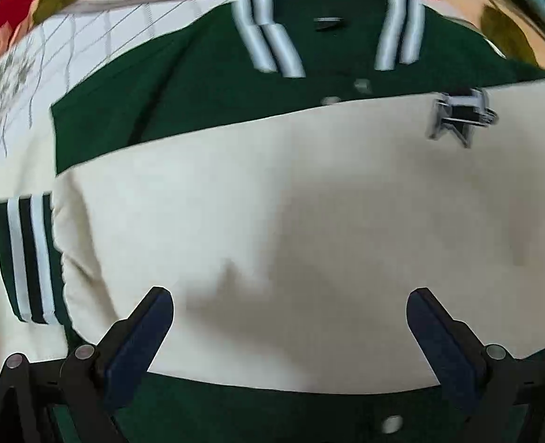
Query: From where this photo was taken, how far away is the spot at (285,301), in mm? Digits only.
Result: 152
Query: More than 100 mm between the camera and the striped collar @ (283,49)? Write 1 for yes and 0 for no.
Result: 1
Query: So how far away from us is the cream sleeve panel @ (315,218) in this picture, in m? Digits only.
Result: 0.161
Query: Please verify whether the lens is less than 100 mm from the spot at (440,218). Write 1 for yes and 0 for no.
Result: 0
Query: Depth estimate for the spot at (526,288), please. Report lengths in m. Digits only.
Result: 0.142
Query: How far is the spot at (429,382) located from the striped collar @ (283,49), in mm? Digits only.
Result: 250
